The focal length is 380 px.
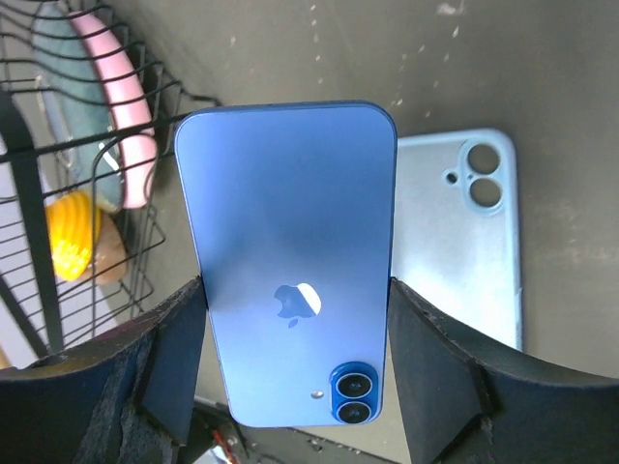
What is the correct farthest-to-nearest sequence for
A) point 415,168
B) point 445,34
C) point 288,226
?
point 415,168 > point 445,34 > point 288,226

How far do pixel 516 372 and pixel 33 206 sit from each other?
0.271m

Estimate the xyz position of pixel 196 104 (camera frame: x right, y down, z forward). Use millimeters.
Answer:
(-98, -114, 329)

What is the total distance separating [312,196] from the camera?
125mm

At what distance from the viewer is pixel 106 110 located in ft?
1.076

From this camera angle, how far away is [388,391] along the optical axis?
1.000 ft

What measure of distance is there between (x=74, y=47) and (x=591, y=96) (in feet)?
1.236

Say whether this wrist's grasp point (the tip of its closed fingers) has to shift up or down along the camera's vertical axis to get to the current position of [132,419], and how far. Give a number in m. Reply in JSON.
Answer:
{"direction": "down", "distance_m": 0.018}

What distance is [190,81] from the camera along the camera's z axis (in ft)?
1.066

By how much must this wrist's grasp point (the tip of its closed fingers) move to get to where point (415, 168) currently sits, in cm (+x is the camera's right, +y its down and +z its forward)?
(6.4, -5.8, 6.8)

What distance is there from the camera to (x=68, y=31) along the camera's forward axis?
327 mm

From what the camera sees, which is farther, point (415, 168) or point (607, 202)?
point (415, 168)

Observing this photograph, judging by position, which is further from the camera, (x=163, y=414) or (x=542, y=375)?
(x=163, y=414)

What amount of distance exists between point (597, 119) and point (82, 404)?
201 mm

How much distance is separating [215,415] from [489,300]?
474 mm

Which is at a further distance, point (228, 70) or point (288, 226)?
point (228, 70)

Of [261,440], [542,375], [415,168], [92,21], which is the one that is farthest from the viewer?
[261,440]

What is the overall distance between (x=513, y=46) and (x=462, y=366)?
0.156 m

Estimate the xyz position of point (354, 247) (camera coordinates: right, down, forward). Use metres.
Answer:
(0.016, 0.005, 0.135)

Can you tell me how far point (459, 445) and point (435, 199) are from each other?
157mm

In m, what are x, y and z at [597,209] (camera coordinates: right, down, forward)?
(0.130, -0.012, 0.169)

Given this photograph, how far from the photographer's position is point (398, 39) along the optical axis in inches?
7.84

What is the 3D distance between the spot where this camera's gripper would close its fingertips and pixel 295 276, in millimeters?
10

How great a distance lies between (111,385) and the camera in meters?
0.070

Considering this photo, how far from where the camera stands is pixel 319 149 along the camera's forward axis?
11.9 cm

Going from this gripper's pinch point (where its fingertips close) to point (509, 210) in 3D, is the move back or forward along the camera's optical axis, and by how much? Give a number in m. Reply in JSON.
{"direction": "forward", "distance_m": 0.041}

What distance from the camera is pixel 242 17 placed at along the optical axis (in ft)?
0.860
